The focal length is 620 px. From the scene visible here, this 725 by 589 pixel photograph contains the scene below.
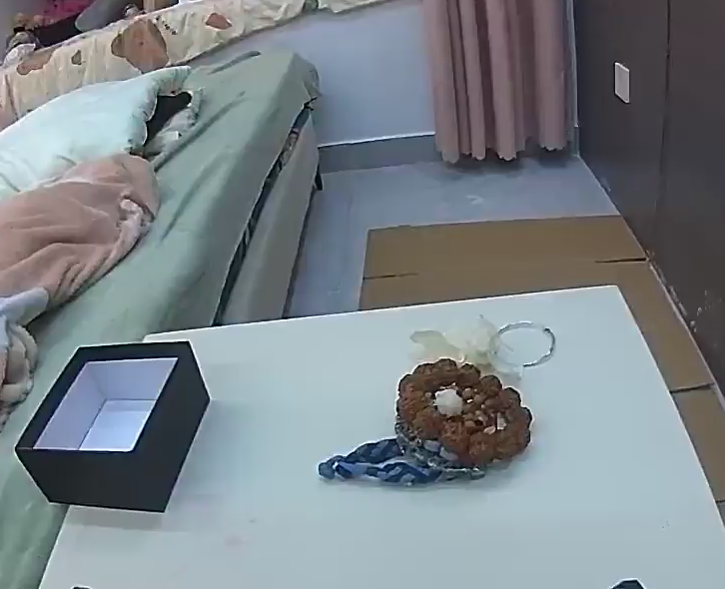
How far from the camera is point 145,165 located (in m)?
0.881

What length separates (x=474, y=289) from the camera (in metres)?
1.361

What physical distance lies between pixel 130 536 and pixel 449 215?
142.4 cm

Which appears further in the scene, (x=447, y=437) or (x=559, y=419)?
(x=559, y=419)

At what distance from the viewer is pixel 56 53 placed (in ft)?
6.042

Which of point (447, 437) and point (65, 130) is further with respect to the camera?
point (65, 130)

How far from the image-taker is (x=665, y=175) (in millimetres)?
1204

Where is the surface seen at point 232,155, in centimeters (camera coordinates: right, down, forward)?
(-22.3, -24.8, 104.0)

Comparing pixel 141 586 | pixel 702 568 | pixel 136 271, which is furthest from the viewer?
pixel 136 271

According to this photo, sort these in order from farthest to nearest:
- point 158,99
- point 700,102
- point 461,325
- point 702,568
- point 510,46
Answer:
point 510,46 > point 158,99 > point 700,102 > point 461,325 > point 702,568

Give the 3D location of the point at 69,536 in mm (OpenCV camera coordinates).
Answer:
(-212, 166, 380)

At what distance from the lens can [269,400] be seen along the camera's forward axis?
18.56 inches

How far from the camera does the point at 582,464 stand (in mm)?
371

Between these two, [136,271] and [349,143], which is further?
[349,143]

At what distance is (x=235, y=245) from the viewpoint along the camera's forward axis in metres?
0.941

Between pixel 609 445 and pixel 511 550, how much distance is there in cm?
10.6

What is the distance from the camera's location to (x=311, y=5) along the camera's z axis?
1757 millimetres

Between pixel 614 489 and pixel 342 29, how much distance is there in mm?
1753

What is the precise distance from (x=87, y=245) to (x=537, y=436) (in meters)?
0.610

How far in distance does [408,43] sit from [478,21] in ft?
0.871

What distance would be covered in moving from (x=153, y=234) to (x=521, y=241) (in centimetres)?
98.5

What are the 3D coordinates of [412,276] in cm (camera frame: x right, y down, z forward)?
(11.8, -4.4, 144.8)

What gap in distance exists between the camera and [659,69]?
1.146 m
